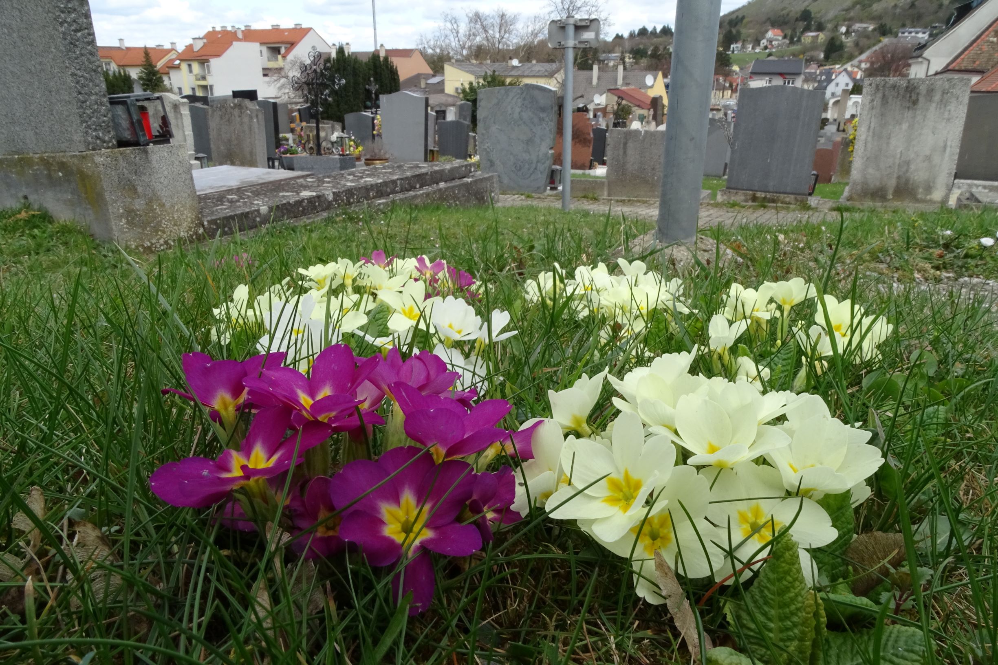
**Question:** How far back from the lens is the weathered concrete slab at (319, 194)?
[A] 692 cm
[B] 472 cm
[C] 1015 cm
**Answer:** [B]

